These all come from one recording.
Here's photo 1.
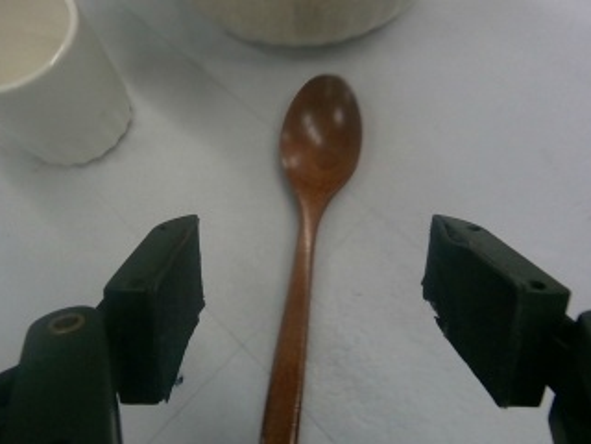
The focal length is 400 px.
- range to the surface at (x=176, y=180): 21.2 cm
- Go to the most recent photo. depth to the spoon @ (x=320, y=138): 20.4 cm
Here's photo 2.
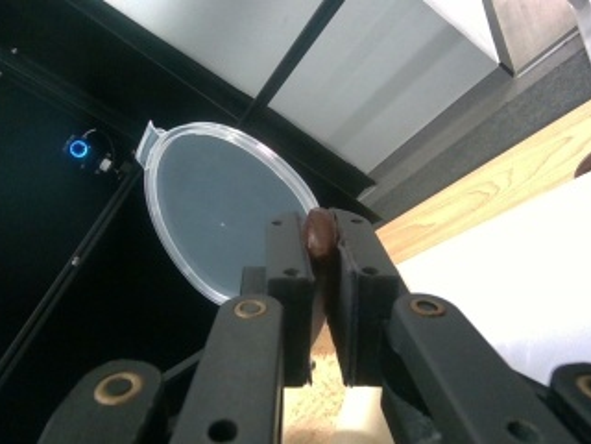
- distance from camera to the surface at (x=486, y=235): 36.2 cm
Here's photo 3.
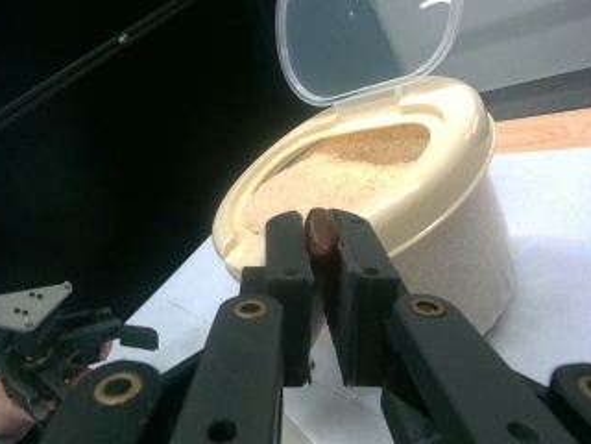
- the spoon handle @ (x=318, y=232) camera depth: 10.1 cm
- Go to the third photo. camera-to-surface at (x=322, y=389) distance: 32.5 cm
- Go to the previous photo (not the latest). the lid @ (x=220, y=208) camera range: 26.8 cm
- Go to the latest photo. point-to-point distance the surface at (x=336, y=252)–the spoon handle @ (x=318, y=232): 0.8 cm
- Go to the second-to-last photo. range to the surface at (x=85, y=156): 133.0 cm
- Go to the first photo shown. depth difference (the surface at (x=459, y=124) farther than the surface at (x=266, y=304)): 3.0 cm
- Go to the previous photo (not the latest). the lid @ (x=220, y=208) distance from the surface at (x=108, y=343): 104.5 cm
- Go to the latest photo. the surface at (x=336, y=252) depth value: 9.5 cm
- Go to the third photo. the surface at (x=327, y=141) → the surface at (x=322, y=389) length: 20.1 cm
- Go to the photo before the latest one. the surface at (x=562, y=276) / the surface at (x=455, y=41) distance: 150.7 cm
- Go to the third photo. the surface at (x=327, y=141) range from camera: 33.3 cm
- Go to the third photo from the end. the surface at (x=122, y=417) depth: 17.6 cm
